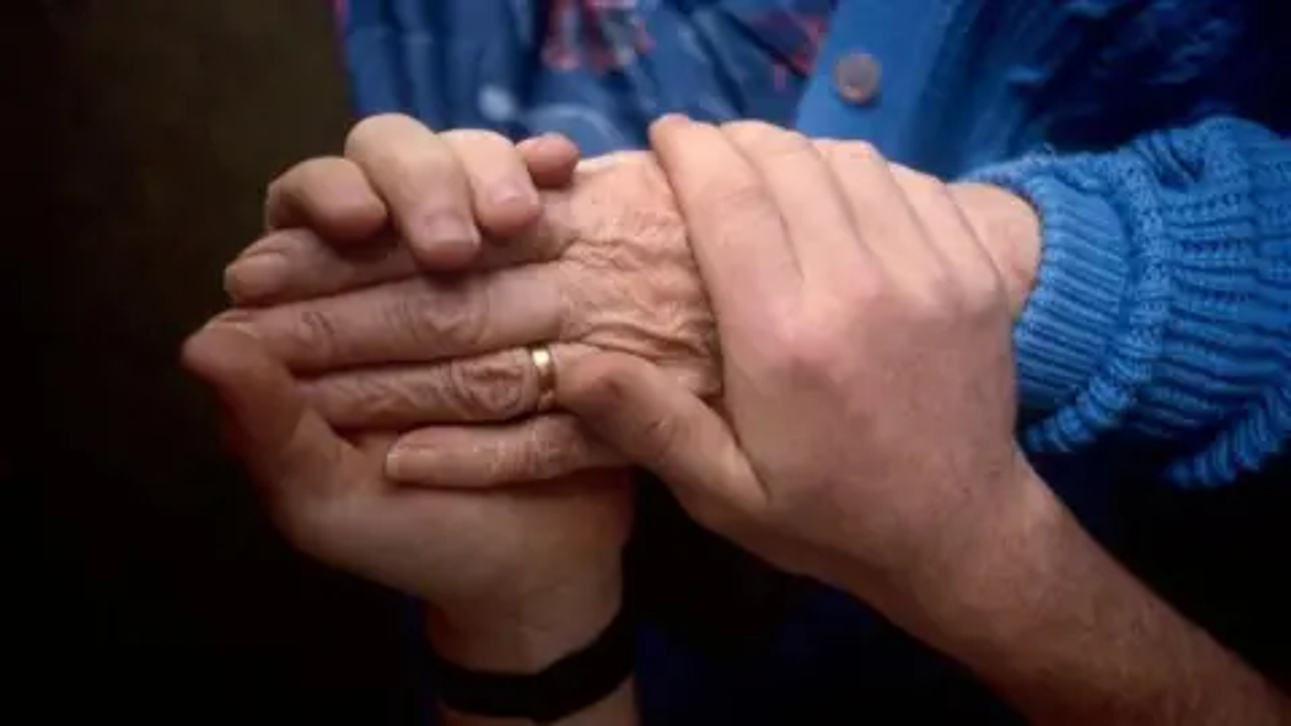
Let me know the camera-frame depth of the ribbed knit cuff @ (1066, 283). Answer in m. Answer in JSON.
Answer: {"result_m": 0.510}
